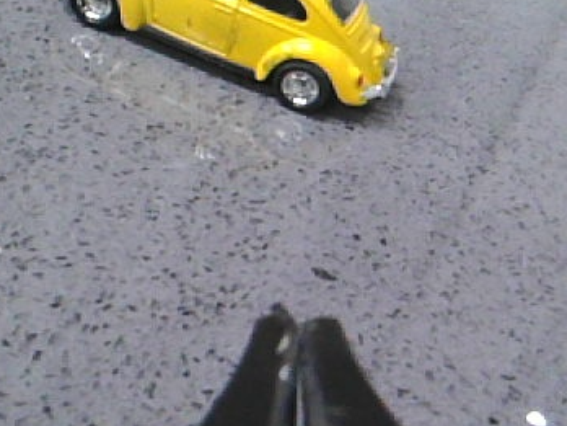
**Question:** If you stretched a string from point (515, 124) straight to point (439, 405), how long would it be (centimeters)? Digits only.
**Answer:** 13.4

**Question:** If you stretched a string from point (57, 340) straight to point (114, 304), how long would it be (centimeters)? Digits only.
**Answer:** 1.5

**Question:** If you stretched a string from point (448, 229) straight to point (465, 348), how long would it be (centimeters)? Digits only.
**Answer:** 4.2

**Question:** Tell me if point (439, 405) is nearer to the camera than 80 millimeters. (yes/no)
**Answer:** no

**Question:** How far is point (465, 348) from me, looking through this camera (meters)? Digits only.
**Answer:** 0.194

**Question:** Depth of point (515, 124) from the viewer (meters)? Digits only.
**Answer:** 0.281

